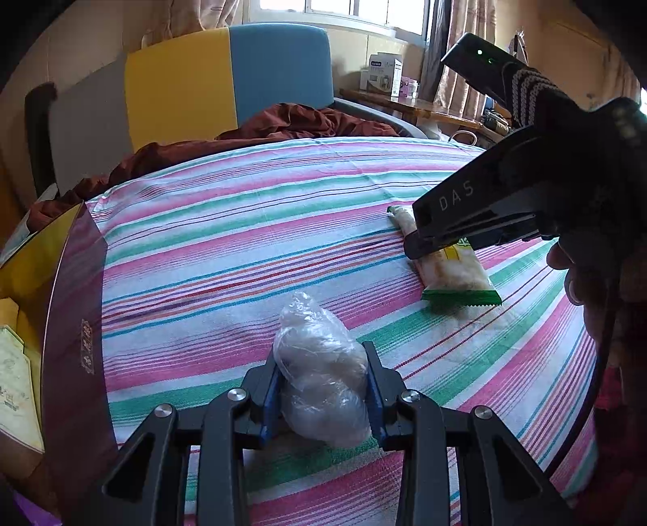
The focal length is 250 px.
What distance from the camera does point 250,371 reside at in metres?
0.092

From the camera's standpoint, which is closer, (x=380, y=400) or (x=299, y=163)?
(x=380, y=400)

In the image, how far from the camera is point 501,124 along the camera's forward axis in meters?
1.045

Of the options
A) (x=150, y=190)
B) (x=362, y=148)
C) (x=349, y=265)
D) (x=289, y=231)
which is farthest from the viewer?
(x=362, y=148)

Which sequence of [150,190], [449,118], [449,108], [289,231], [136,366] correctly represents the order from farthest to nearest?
[449,108] > [449,118] > [150,190] > [289,231] > [136,366]

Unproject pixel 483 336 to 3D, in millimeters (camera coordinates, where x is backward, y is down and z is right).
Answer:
(-136, 36, 106)

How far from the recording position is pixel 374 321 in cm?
14.3

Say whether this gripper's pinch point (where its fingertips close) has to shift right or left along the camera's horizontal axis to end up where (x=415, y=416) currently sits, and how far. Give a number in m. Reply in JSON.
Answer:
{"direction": "right", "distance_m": 0.030}

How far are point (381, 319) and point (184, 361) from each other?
4.57 inches

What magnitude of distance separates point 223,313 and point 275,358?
58 millimetres

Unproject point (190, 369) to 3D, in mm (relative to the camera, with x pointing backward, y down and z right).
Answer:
(-113, 46, -70)

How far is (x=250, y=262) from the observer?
0.169 metres

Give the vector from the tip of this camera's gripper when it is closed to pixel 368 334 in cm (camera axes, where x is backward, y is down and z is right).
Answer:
(-0.6, -0.6, 2.7)

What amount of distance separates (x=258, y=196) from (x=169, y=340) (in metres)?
0.164

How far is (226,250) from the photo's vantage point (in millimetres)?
176

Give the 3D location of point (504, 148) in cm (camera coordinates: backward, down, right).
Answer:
(-5.7, -4.5, 6.1)

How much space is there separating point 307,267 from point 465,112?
173.9cm

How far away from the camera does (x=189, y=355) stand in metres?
0.118

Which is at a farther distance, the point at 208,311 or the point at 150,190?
the point at 150,190

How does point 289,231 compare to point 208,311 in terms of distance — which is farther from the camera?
point 289,231

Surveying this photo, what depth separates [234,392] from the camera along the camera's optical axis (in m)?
0.077

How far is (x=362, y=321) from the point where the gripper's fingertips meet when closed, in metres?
0.030

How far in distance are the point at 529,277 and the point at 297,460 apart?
9.61 inches

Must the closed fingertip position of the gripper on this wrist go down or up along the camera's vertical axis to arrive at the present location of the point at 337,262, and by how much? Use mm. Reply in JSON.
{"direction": "up", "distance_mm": 49}

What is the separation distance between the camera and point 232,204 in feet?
0.719

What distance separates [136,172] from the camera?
282 millimetres

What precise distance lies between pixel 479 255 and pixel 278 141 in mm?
351
